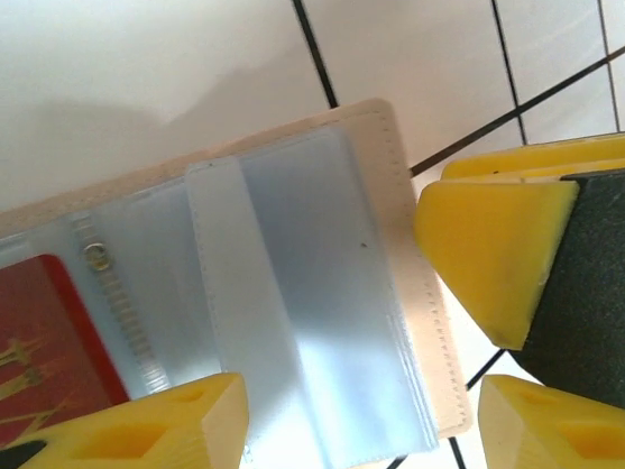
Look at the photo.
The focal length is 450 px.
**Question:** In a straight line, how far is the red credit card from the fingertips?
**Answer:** Looks like 6.5 cm.

